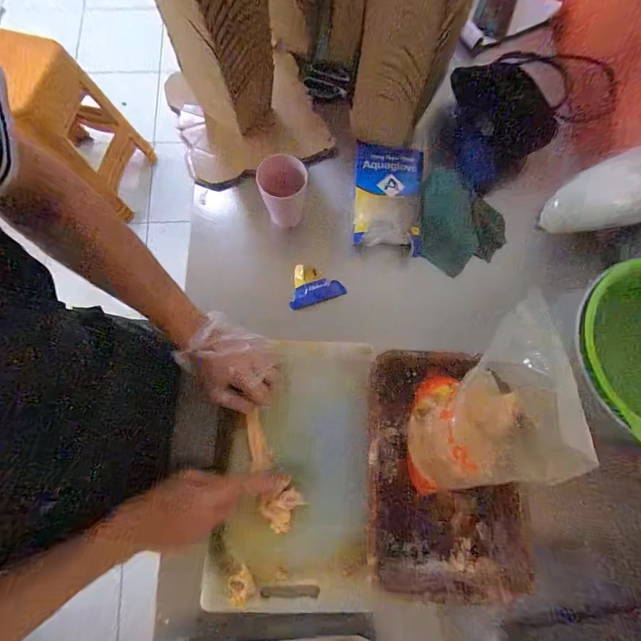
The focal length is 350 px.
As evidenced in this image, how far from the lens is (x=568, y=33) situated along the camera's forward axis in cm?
70.8

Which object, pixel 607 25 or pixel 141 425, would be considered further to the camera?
pixel 607 25

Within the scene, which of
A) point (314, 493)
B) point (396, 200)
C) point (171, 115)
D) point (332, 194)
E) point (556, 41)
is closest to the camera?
point (314, 493)

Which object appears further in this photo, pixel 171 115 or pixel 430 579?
pixel 171 115

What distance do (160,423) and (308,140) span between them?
570 mm

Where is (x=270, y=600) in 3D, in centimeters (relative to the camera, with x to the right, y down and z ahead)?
(-6.3, 35.9, 45.2)

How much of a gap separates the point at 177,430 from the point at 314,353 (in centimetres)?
20.7

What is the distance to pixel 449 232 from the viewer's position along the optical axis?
544 millimetres

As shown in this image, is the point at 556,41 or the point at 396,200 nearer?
the point at 396,200

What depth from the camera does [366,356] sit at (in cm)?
50.3

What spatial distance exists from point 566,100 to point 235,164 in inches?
25.79

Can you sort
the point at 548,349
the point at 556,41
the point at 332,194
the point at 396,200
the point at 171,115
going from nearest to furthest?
the point at 548,349
the point at 396,200
the point at 332,194
the point at 556,41
the point at 171,115

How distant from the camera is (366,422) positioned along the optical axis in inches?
19.39

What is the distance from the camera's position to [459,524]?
1.593ft

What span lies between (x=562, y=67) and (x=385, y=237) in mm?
498

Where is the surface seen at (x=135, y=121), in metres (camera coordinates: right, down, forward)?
(-0.875, -0.943, 1.626)

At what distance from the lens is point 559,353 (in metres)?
0.428

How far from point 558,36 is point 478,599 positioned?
41.66 inches

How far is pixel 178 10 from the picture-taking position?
1.374 feet

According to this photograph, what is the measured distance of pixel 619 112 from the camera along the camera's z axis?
60.2 cm

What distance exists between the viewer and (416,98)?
574 mm

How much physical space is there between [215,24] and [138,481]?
551mm

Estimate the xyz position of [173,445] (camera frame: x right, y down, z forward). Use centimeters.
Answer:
(-18.7, 15.9, 44.5)
